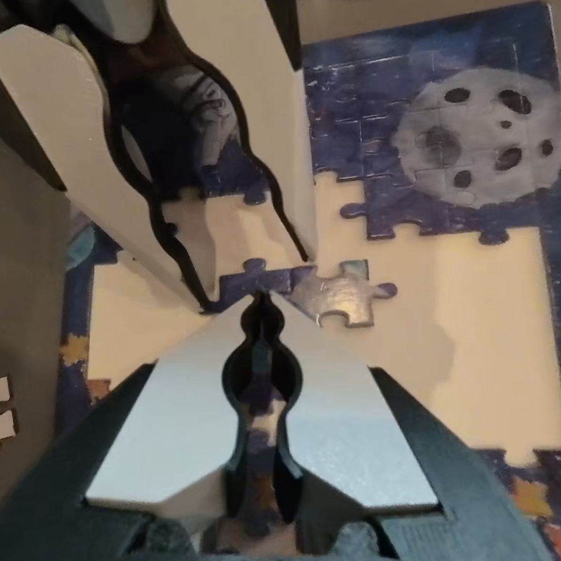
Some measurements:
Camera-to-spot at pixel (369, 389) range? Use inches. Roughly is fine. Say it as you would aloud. three inches
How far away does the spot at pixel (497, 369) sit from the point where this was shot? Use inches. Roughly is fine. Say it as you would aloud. five inches
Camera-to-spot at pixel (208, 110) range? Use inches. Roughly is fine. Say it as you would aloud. seven inches
